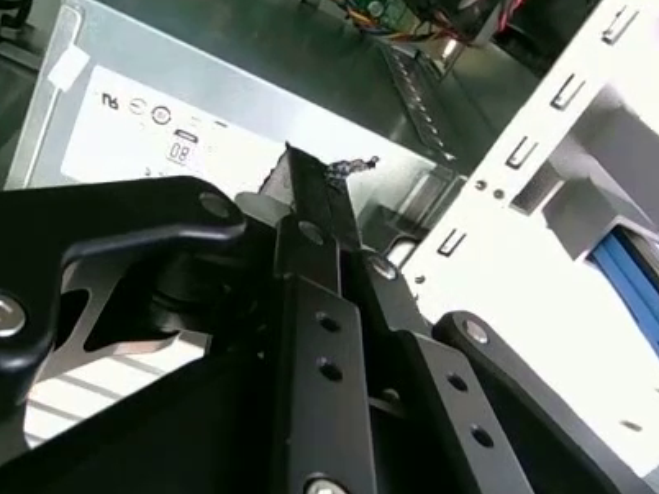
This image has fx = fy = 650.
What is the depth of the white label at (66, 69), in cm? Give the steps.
True size: about 1.4 cm
Edges: (55, 84), (81, 50)
Size in pixels = sqrt((81 - 55)^2 + (84 - 50)^2) = 43 px
Depth = focal length * true size / size in pixels = 650 * 1.4 / 43 = 21.2 cm
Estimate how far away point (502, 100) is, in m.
0.230
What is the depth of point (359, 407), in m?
0.078
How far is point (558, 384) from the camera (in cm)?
48.4
